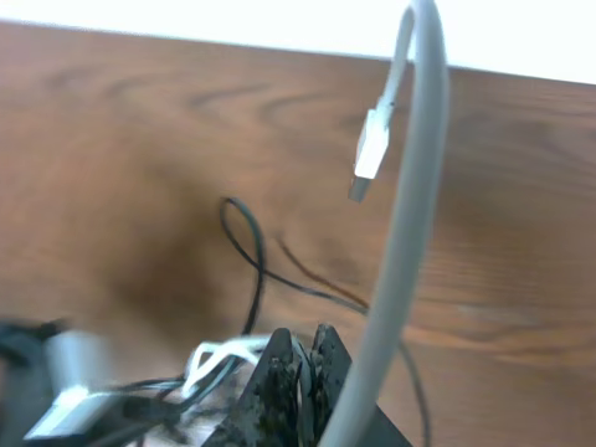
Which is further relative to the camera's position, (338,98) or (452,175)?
(338,98)

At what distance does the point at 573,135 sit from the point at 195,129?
0.464 m

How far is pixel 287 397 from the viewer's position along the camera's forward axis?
0.212 ft

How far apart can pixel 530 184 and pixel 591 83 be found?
0.167 metres

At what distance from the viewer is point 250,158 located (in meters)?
0.493

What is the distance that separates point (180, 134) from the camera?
1.659 ft

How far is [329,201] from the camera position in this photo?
0.473m

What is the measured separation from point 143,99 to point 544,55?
0.498m

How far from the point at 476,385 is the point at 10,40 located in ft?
2.424

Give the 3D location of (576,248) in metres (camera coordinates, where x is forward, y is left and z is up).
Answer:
(0.447, -0.311, -0.028)

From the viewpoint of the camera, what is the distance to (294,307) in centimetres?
44.0

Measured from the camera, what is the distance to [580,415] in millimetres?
400

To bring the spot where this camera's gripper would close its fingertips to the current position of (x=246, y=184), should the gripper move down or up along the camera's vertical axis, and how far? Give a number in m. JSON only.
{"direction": "up", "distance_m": 0.081}

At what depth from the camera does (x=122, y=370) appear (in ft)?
1.402

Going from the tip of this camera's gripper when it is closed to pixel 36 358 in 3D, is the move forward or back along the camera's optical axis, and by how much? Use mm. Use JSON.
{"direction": "forward", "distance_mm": 119}

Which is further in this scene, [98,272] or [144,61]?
[144,61]

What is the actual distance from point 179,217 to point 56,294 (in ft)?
0.531

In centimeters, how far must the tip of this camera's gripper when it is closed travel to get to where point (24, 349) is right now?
19.6

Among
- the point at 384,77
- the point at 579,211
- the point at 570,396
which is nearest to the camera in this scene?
the point at 570,396

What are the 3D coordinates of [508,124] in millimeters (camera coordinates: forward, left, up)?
(494, -259, 121)

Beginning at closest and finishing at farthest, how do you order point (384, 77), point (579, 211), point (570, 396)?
point (570, 396) → point (579, 211) → point (384, 77)

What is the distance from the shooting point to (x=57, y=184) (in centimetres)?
49.2

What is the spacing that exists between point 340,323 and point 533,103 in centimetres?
36.3

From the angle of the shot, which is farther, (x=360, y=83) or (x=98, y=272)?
(x=360, y=83)

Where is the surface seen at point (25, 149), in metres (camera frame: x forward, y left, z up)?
(0.508, 0.348, 0.094)

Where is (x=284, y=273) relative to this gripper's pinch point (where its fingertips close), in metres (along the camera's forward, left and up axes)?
(0.356, 0.014, -0.022)

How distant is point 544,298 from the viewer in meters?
0.434
